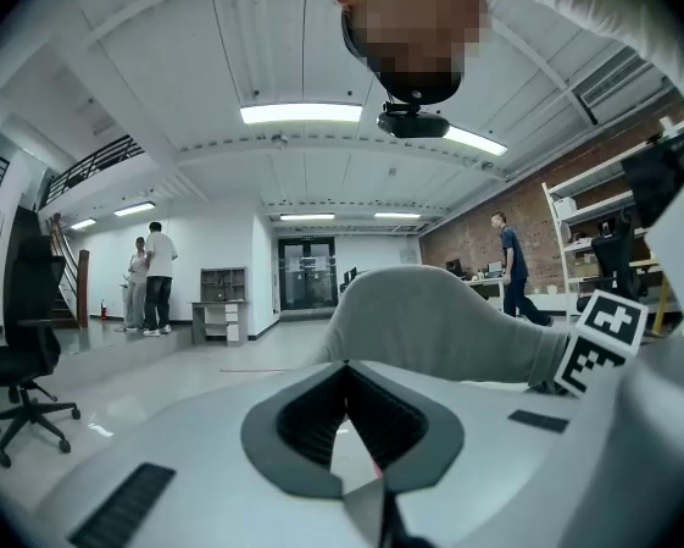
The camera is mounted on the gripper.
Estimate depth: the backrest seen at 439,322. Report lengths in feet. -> 1.1
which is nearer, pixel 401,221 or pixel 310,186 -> pixel 310,186
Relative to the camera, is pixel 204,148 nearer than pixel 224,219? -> yes
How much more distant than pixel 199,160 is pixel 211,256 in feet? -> 3.5
